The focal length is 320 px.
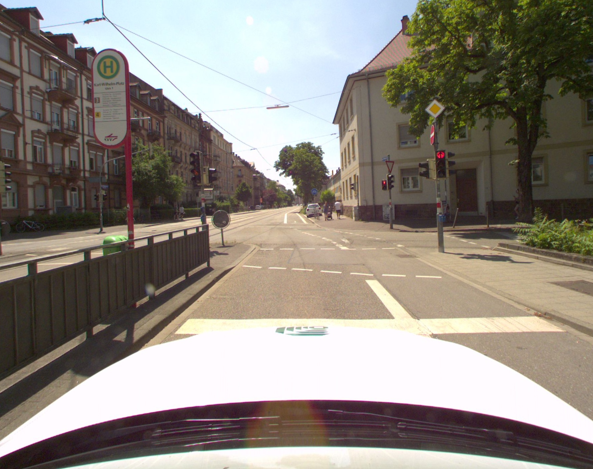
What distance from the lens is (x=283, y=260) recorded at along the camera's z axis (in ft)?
29.4

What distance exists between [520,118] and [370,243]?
10.3 metres

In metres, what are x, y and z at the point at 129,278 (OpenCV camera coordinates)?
(-2.23, 0.56, 4.39)

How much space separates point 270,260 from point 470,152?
55.2 ft

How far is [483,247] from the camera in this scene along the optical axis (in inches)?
405

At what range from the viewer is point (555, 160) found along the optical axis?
17.6 m

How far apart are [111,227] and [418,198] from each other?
84.1ft

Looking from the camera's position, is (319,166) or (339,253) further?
(319,166)

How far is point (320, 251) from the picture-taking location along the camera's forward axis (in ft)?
34.4

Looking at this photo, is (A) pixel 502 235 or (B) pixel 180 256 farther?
(A) pixel 502 235

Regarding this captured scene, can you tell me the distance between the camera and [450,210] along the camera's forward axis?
20.9m

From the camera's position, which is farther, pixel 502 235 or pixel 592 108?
pixel 592 108

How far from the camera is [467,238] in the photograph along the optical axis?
12.4 m

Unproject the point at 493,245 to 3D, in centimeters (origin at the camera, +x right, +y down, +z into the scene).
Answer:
(636, 33, 1051)

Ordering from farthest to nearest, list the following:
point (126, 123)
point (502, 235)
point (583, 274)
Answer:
point (502, 235)
point (583, 274)
point (126, 123)

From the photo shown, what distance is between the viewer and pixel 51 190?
28044 mm

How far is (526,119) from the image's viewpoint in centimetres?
1503

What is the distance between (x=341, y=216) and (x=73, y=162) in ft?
87.0

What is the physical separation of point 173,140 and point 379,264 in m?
50.5

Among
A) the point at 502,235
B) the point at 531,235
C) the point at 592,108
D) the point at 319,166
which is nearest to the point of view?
the point at 531,235

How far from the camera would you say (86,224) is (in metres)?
27.4

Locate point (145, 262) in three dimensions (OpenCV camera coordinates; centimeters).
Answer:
(-224, 40, 486)

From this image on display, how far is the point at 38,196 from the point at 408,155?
2976cm
